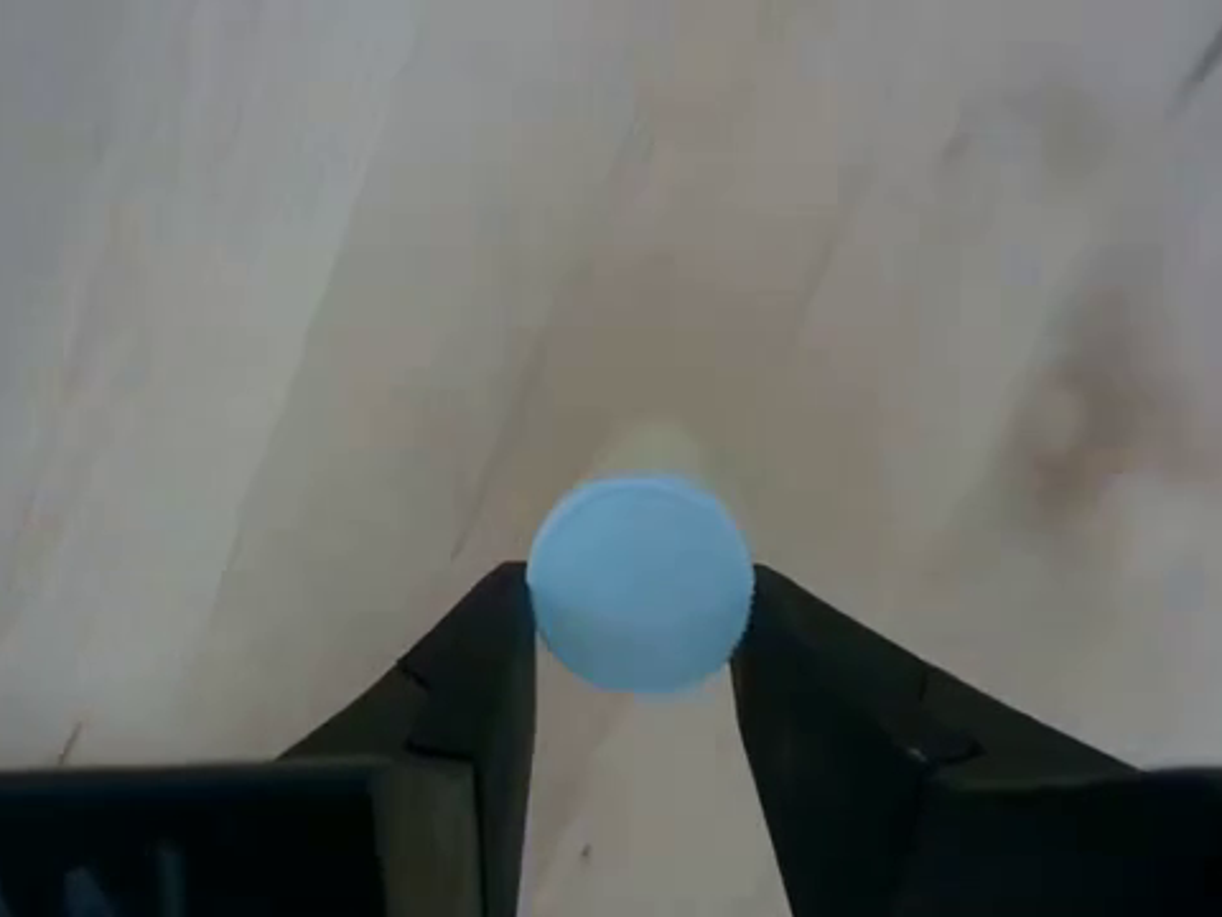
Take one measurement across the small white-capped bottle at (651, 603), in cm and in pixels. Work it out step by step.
Actual span ≈ 2.7 cm
Endpoints: (585, 481), (696, 684)
Apparent span = sqrt((696 - 585)^2 + (684 - 481)^2) = 231 px
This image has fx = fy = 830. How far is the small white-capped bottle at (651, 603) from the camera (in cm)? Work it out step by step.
Distance = focal length * actual span / apparent span = 830 * 2.7 / 231 = 9.7 cm
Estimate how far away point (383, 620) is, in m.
0.19
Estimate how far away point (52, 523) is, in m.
0.19
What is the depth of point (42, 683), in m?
0.20
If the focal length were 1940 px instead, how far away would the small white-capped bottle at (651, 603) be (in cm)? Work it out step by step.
Distance = focal length * actual span / apparent span = 1940 * 2.7 / 231 = 22.7 cm
